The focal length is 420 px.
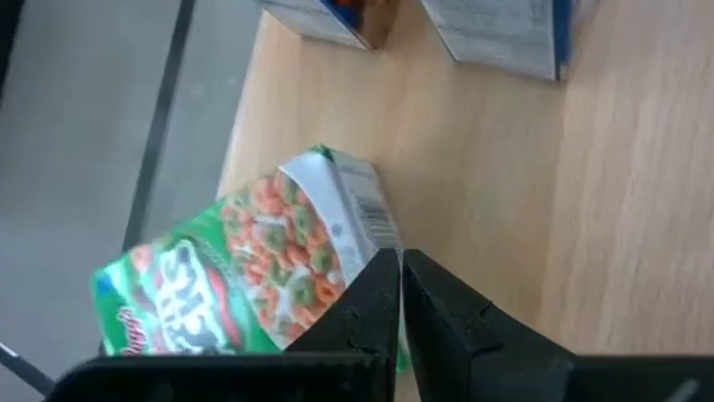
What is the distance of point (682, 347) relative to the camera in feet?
0.413

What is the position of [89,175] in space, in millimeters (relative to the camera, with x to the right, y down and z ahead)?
(-1021, -98, 1610)

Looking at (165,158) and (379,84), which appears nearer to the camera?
(379,84)

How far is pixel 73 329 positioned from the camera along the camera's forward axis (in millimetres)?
1583

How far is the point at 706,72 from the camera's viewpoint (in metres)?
0.127

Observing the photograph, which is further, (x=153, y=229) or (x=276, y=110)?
(x=153, y=229)

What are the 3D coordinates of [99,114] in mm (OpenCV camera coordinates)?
(-985, -333, 1612)

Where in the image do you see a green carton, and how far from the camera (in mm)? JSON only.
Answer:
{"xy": [247, 268], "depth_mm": 134}

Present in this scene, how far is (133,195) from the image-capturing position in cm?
150.3

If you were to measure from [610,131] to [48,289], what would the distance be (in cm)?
203.1

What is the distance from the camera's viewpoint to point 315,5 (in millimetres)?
137

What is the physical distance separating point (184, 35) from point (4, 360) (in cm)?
152.4

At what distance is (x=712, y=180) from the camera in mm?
125

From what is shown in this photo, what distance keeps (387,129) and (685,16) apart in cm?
10.4

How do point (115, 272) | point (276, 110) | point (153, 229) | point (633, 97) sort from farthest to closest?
1. point (153, 229)
2. point (276, 110)
3. point (115, 272)
4. point (633, 97)

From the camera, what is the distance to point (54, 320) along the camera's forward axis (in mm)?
1633

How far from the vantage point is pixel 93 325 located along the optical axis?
1.541m
